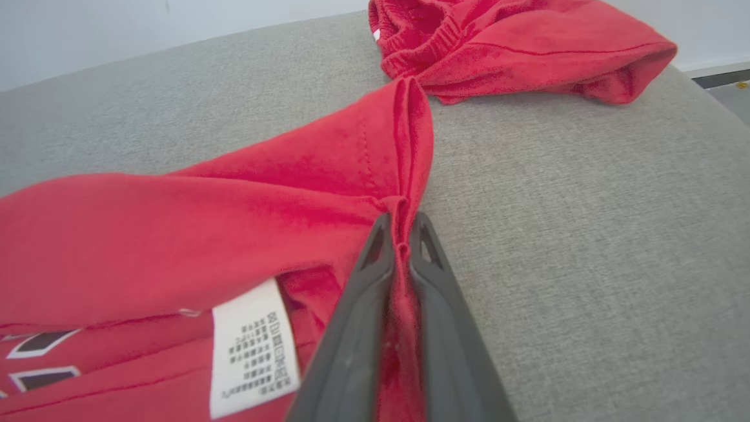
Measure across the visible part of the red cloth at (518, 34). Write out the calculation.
Actual size: about 17.2 cm
Endpoints: (380, 35), (659, 34)
Size in pixels = sqrt((659 - 380)^2 + (35 - 34)^2) = 279 px
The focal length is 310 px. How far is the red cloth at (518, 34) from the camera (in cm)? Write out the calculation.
Depth = focal length * actual size / size in pixels = 310 * 17.2 / 279 = 19.1 cm
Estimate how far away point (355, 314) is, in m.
0.069
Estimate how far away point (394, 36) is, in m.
0.199
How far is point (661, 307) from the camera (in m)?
0.123
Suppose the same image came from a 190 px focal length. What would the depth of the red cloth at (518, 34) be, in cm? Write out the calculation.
Depth = focal length * actual size / size in pixels = 190 * 17.2 / 279 = 11.7 cm
